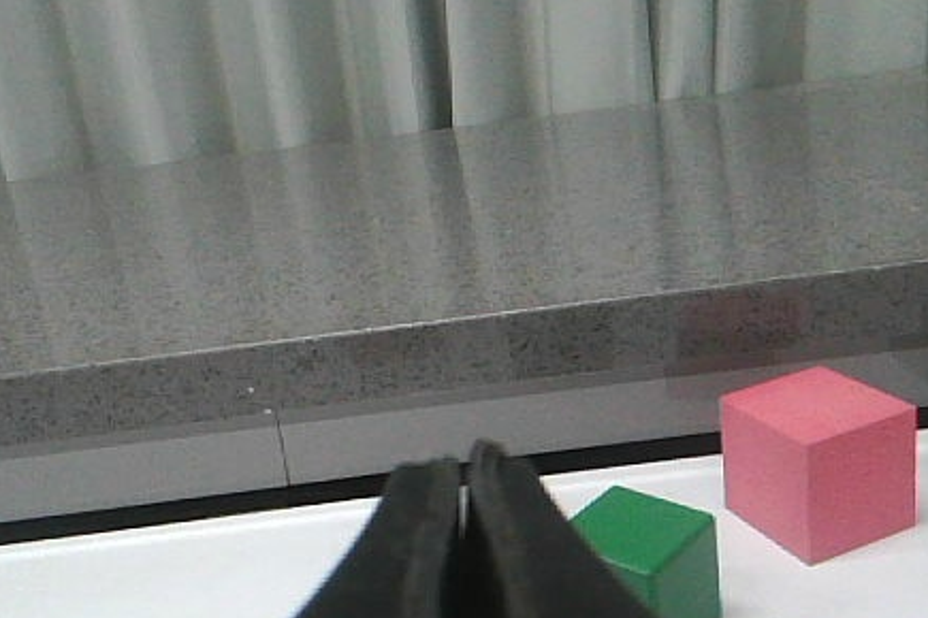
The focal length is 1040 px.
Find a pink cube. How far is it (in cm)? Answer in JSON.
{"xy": [816, 442], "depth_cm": 44.7}
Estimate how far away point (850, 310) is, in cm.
53.9
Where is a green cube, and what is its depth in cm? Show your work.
Location: (656, 542)
Edges: (609, 491), (720, 602)
Size in pixels = sqrt((720 - 609)^2 + (602 - 491)^2) = 157 px
Actual size: about 6.2 cm
Depth = focal length * actual size / size in pixels = 1040 * 6.2 / 157 = 41.1 cm
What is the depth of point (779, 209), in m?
0.651
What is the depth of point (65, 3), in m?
1.122
